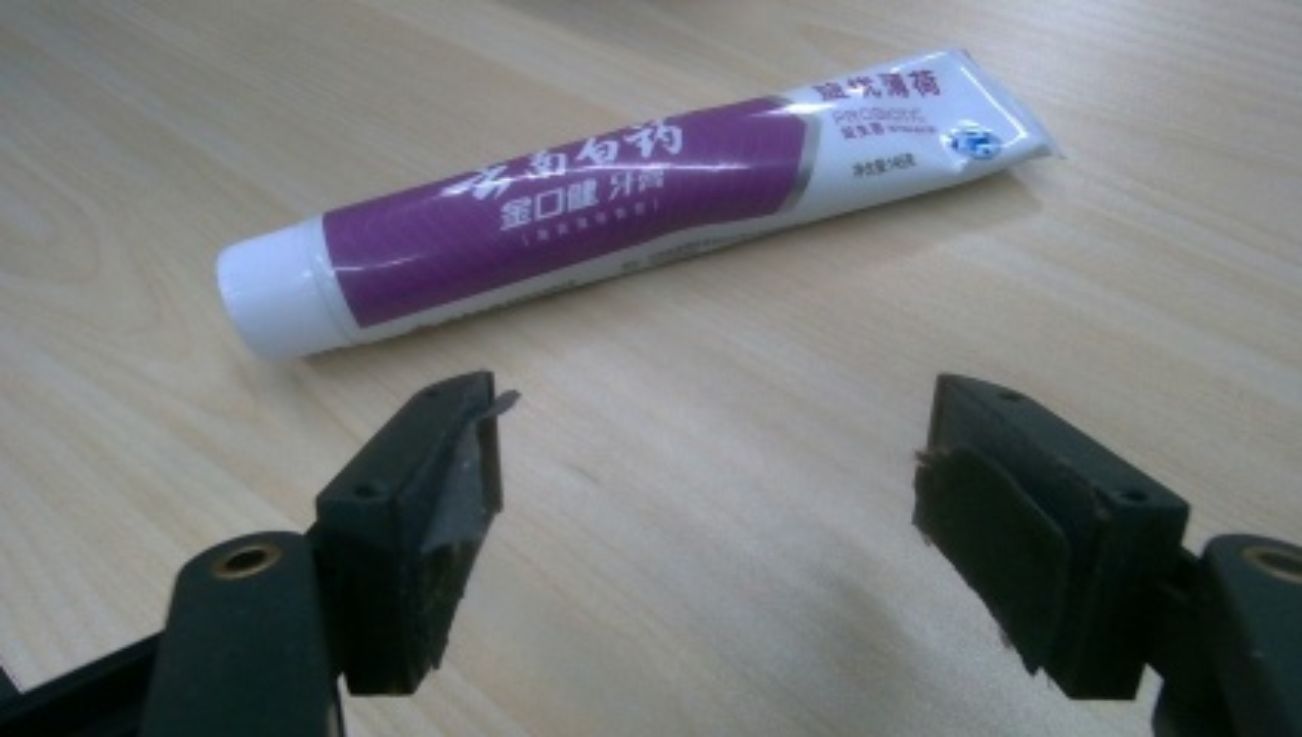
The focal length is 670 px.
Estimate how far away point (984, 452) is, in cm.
8.2
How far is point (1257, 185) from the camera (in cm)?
16.9
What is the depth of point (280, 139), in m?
0.206
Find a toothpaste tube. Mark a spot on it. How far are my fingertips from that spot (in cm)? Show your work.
Where the fingertips would meet: at (702, 407), depth: about 11.2 cm
Toothpaste tube: at (631, 198), depth: about 14.5 cm
Ahead = object depth - fingertip depth = 14.5 - 11.2 = 3.3 cm
Right of the fingertips: about -1.3 cm
Down from the fingertips: about -4.4 cm
Total distance = sqrt(ahead^2 + right^2 + down^2) = sqrt(3.3^2 + (-1.3)^2 + (-4.4)^2) = 5.7 cm
